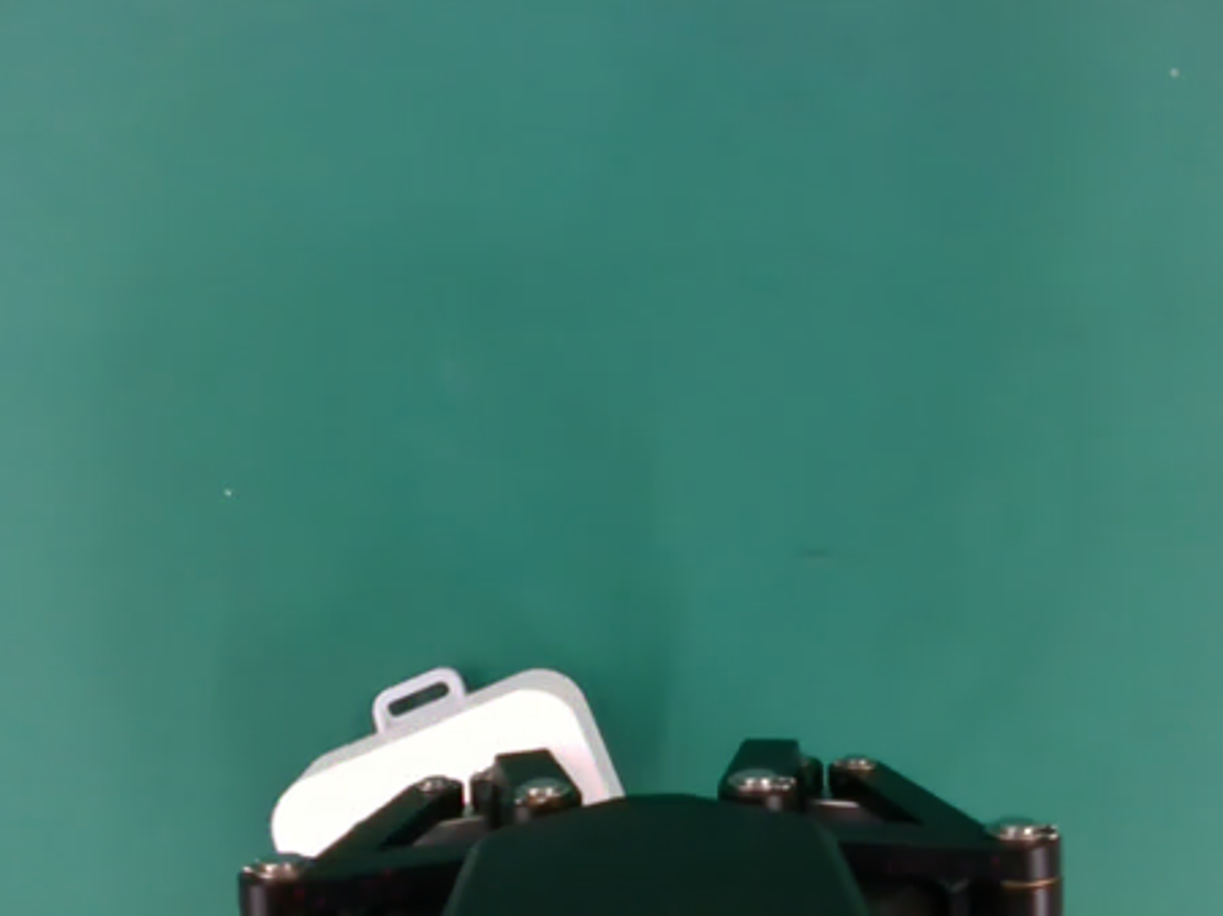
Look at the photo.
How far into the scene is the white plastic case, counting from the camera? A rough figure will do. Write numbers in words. Twenty-eight centimetres
